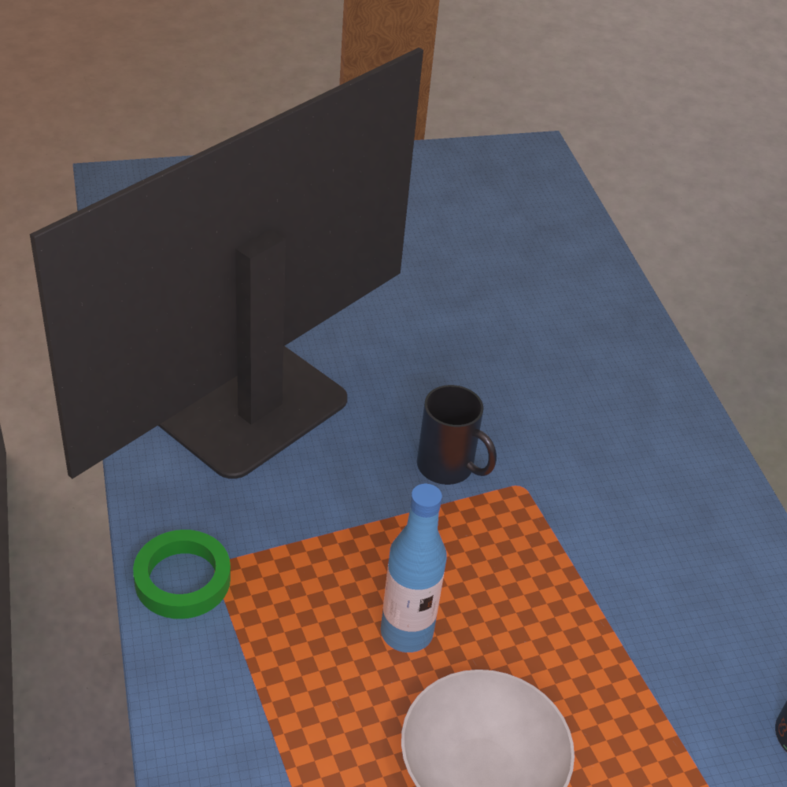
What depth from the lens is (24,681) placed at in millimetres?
2051

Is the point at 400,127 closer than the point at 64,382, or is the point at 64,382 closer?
the point at 64,382

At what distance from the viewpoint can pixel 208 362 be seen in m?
1.491

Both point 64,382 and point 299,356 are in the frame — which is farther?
point 299,356

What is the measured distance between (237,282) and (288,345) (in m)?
0.281

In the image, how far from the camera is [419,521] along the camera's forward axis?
1236mm

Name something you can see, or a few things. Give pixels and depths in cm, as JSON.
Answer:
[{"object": "mug", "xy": [449, 442], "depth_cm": 149.9}, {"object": "monitor", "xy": [228, 278], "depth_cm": 143.3}]

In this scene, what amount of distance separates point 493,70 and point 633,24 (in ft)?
1.909

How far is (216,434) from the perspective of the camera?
157.1 centimetres

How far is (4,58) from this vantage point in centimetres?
344.6

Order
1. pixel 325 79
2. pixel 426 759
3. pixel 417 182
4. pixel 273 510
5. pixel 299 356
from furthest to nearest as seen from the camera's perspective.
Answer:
pixel 325 79, pixel 417 182, pixel 299 356, pixel 273 510, pixel 426 759

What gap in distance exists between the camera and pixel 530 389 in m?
1.690

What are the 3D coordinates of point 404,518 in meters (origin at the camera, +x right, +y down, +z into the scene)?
(0.013, 0.152, 1.506)

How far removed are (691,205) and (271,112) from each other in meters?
1.147

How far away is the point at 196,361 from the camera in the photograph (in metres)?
1.471

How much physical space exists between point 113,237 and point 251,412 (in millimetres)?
383

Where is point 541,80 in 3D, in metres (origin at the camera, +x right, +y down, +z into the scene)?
(0.431, -0.908, 3.588)

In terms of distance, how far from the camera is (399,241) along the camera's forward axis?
5.499ft
